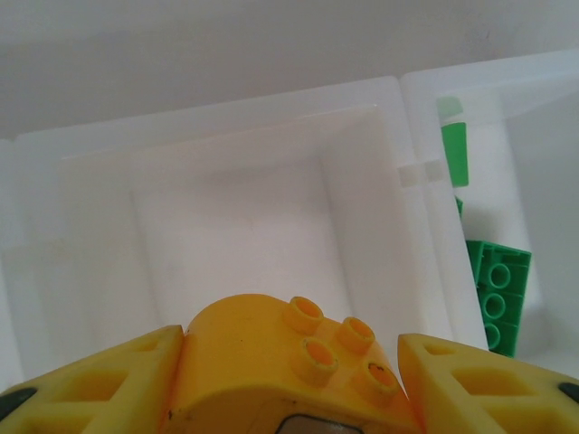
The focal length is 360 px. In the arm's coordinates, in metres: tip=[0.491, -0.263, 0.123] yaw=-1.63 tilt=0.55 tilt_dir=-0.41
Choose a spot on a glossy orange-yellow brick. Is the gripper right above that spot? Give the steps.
Glossy orange-yellow brick: at (253, 344)
Spot straight below the gripper: (295, 349)
Gap right in the picture ≈ -0.013 m
Gap up in the picture ≈ 0.008 m
Picture right, in the arm's axes = (cos(yaw), sin(yaw)) = (cos(-1.63), sin(-1.63)) = (-0.059, -0.998)
Picture up, in the arm's axes = (-sin(yaw), cos(yaw)) = (0.998, -0.059)
Move = gap right * picture right + gap up * picture up = -0.013 * (-0.059, -0.998) + 0.008 * (0.998, -0.059) = (0.009, 0.013) m
Target = tip + move = (0.491, -0.263) + (0.009, 0.013) = (0.500, -0.250) m
Length of the move = sqrt(0.009^2 + 0.013^2) = 0.016 m
Lined up (within 0.02 m)? 0.016 < 0.02, so yes
